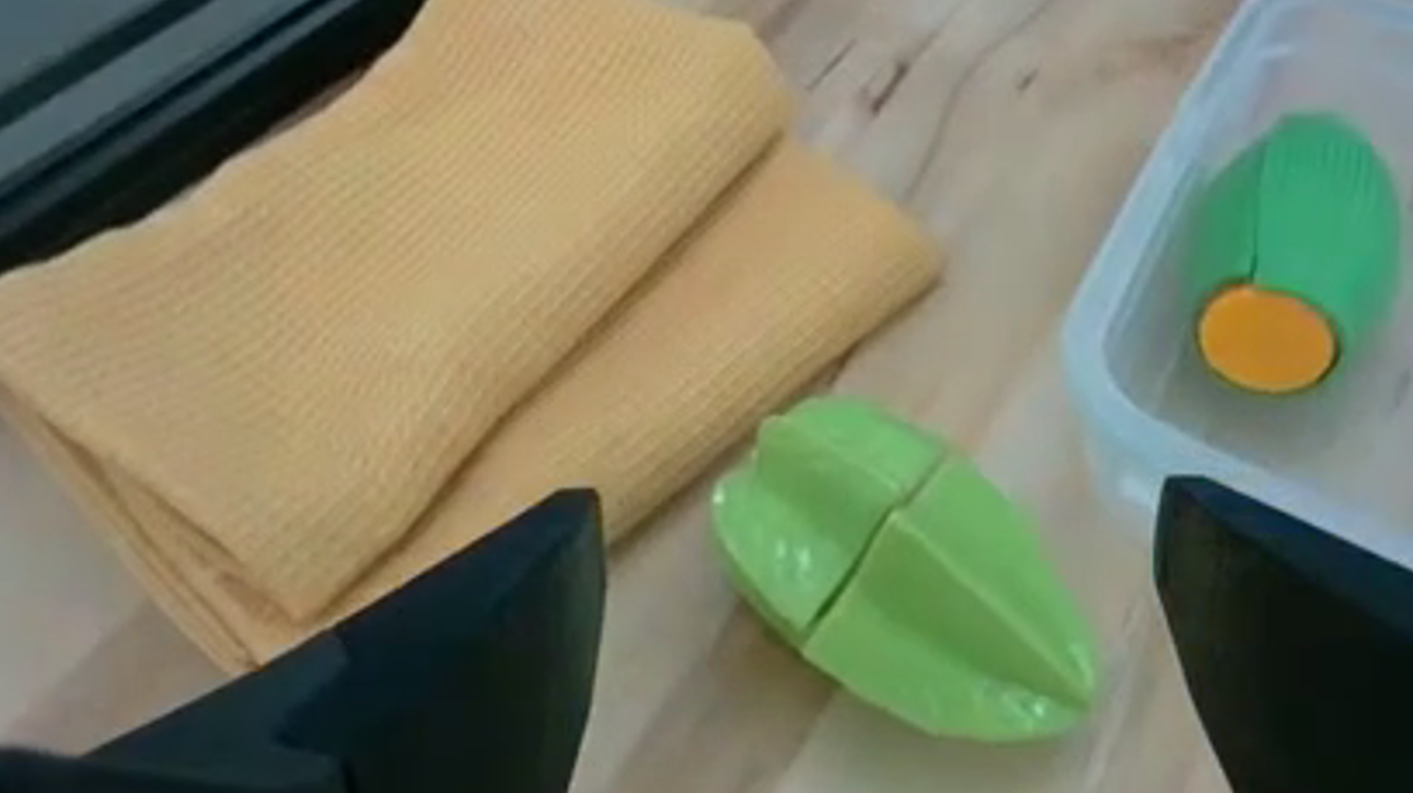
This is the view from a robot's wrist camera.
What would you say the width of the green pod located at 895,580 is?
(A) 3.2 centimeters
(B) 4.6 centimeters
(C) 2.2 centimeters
B
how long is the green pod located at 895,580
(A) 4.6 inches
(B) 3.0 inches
B
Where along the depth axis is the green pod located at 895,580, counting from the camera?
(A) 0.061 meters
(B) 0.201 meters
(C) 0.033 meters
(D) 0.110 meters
B
